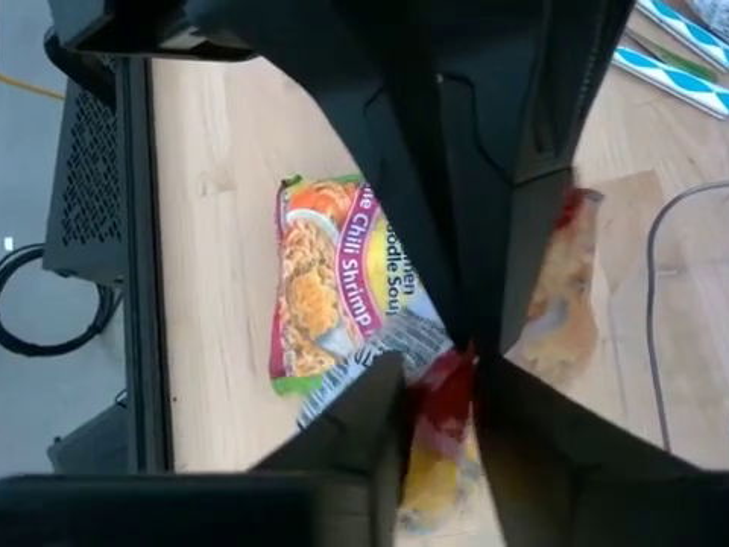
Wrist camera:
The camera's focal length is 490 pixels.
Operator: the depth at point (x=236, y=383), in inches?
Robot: Somewhere near 13.2 inches.
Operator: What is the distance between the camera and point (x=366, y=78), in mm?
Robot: Maybe 81 millimetres.
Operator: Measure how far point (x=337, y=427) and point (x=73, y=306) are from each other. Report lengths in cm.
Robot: I get 152.5 centimetres.
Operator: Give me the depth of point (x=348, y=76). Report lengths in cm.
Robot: 8.3 centimetres.
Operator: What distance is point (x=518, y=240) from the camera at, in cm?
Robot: Estimated at 8.3 centimetres.
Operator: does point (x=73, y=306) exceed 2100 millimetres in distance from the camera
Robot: no
